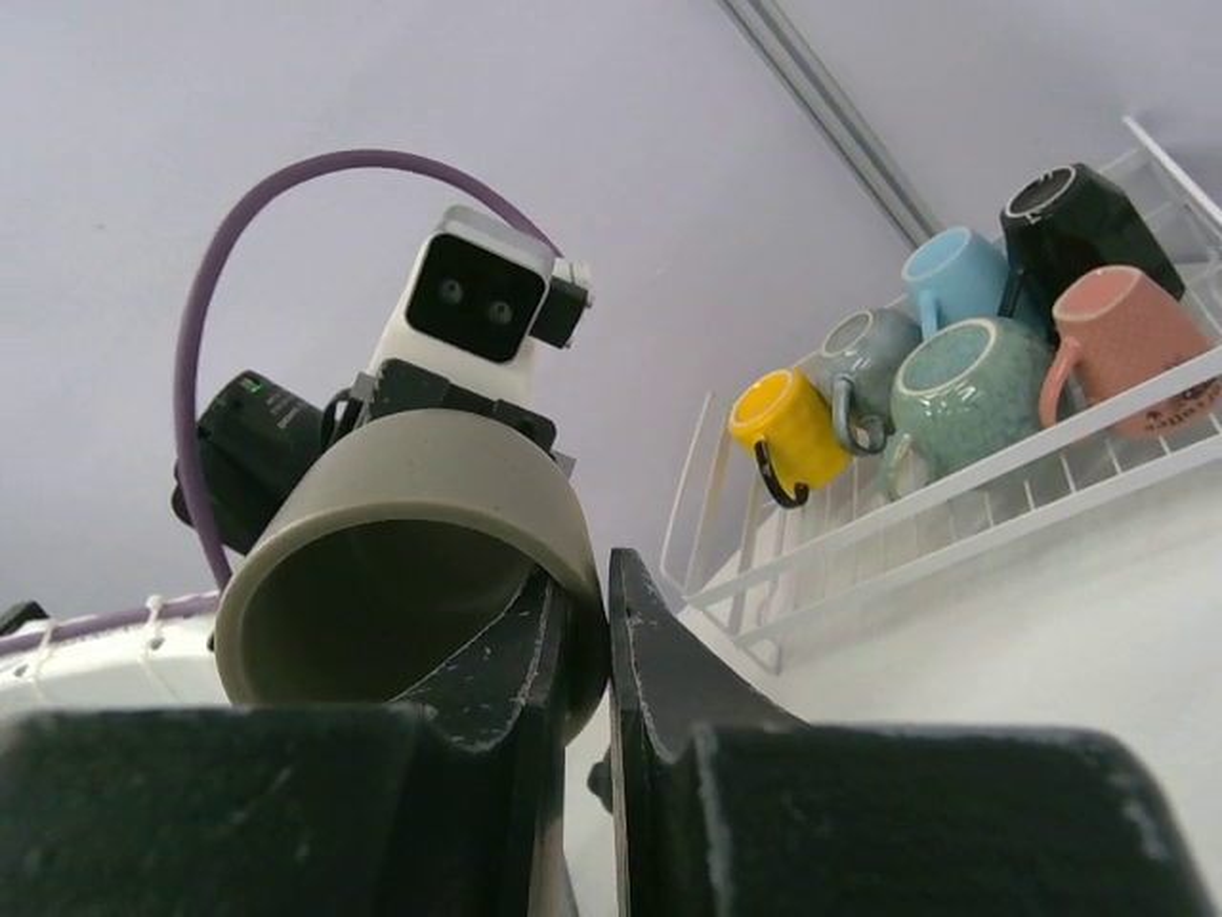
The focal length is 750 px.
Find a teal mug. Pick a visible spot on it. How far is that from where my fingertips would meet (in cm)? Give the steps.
Where the fingertips would meet: pixel (592, 566), depth ≈ 14.9 cm
Teal mug: pixel (854, 367), depth ≈ 60.2 cm
Forward = object depth − fingertip depth = 60.2 − 14.9 = 45.3 cm
Right of the fingertips ≈ 20.0 cm
Down from the fingertips ≈ -9.8 cm
Straight-line distance = √(forward² + right² + down²) = √(45.3² + 20.0² + (-9.8)²) = 50.5 cm
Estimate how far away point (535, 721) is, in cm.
7.1
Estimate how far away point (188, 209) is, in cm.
66.0
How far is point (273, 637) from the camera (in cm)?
13.9
